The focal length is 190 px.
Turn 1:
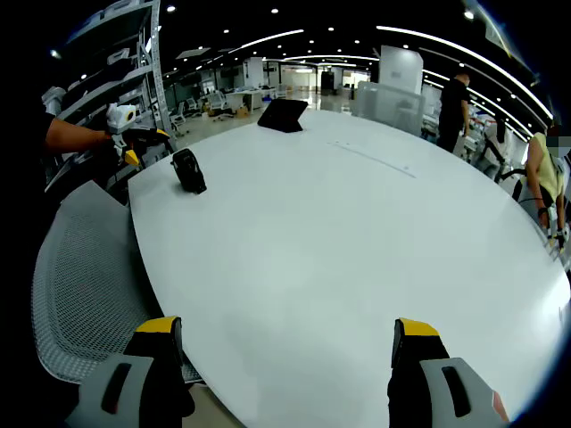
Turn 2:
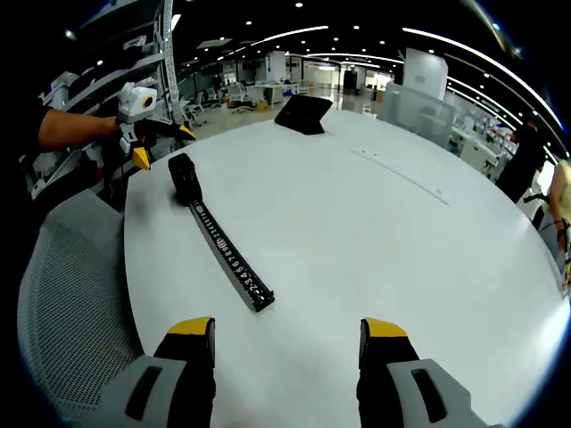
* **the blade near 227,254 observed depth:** 22.9 cm
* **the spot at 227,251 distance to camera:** 23.2 cm
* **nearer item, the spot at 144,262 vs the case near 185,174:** The spot at 144,262
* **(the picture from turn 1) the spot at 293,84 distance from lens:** 467.5 cm
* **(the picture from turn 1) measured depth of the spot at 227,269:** 23.2 cm
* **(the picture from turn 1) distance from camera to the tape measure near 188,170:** 35.0 cm
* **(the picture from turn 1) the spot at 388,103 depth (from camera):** 90.0 cm
